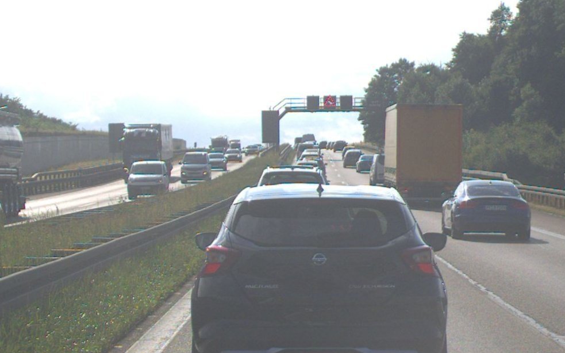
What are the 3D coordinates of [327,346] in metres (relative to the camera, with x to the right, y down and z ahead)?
(0.29, 1.09, 12.70)

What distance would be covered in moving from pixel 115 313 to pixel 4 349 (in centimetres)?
506

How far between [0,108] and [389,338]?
5398cm

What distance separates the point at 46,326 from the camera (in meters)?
15.4

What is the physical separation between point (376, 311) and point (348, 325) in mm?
204

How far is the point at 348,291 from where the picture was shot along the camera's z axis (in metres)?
12.8

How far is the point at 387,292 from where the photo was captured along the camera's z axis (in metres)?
12.8

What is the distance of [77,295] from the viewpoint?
18821mm

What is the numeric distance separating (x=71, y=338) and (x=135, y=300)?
154 inches

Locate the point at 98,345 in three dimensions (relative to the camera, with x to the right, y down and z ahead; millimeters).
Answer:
(-1484, 1358, 15968)

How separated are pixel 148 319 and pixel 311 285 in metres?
6.84

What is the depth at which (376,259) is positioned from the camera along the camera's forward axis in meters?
12.8

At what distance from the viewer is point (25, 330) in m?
13.8

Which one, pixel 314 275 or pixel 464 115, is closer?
pixel 314 275

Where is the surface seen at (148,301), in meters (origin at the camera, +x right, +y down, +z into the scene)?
(-1.37, 1.27, 20.13)

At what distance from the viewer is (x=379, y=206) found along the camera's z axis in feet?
42.7

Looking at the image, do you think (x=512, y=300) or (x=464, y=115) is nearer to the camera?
(x=512, y=300)

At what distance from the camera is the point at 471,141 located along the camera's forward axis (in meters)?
75.9

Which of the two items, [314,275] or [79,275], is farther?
[79,275]

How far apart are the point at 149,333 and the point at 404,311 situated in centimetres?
650

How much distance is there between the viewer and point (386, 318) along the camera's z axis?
12.7 meters

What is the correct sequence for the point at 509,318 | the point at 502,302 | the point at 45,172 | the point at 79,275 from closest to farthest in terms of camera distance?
the point at 79,275, the point at 509,318, the point at 502,302, the point at 45,172

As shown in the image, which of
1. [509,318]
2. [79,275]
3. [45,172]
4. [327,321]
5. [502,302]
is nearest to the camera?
[327,321]
